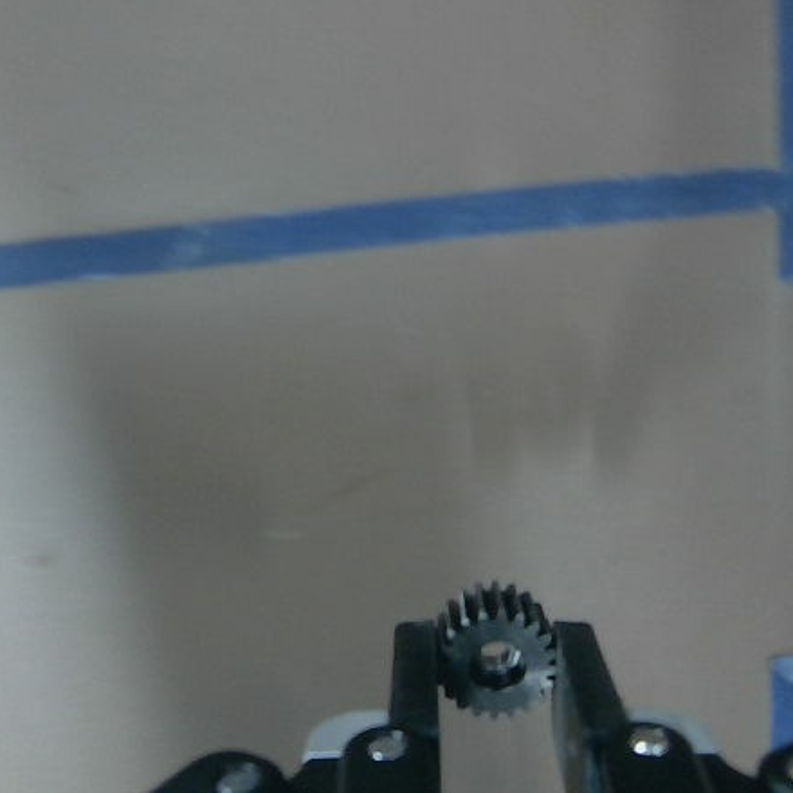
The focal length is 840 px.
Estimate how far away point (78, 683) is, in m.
0.221
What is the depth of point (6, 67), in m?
0.179
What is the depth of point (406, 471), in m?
0.207
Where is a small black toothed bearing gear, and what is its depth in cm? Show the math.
Pixel: (498, 640)
Edge pixels: (441, 652), (554, 645)
Apparent span = √((554 − 441)² + (652 − 645)²) = 113 px
Real span ≈ 2.0 cm
Depth = focal length × real span ÷ apparent span = 840 × 2.0 ÷ 113 = 14.9 cm
